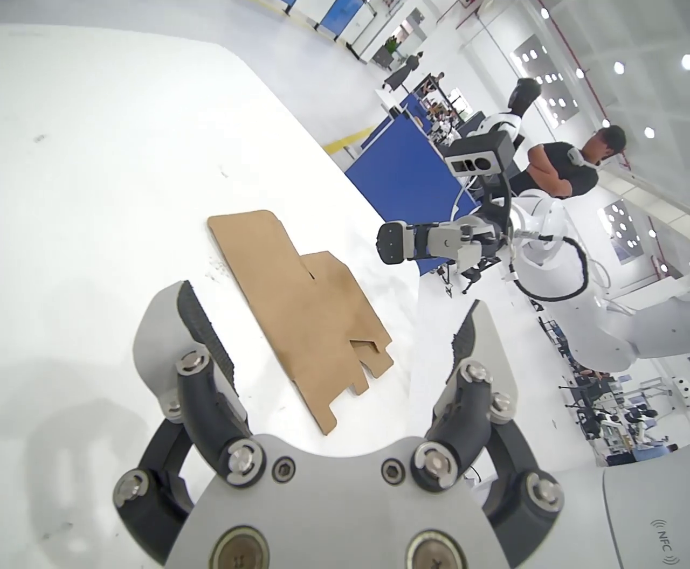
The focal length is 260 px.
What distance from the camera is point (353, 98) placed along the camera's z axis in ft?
12.472

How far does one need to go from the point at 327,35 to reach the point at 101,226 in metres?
6.508

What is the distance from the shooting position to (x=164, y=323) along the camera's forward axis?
0.079 metres

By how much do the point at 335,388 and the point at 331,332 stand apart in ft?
0.200

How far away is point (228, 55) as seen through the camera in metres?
0.440

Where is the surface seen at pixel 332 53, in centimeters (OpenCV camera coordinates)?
(-5.9, -415.3, 428.5)

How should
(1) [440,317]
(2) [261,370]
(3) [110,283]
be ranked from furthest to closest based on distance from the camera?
(1) [440,317]
(2) [261,370]
(3) [110,283]

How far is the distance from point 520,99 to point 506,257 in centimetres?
229.5

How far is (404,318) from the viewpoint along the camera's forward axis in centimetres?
43.7

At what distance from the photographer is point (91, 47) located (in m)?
0.242

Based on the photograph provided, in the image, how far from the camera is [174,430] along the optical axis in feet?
0.250

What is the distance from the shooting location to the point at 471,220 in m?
0.321

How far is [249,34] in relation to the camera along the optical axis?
95.51 inches

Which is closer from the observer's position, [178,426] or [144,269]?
[178,426]

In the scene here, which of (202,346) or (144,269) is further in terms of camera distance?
(144,269)

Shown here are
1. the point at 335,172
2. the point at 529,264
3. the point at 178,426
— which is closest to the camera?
the point at 178,426

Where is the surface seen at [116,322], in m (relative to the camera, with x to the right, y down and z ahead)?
(-0.145, 0.020, 0.164)

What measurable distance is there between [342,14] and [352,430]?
21.631 feet

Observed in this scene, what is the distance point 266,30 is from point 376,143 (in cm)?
317.6

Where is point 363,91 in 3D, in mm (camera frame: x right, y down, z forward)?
(468, -3493, 4366)

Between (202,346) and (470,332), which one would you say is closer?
(202,346)

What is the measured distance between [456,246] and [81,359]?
0.356 meters

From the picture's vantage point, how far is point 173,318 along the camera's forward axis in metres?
0.080
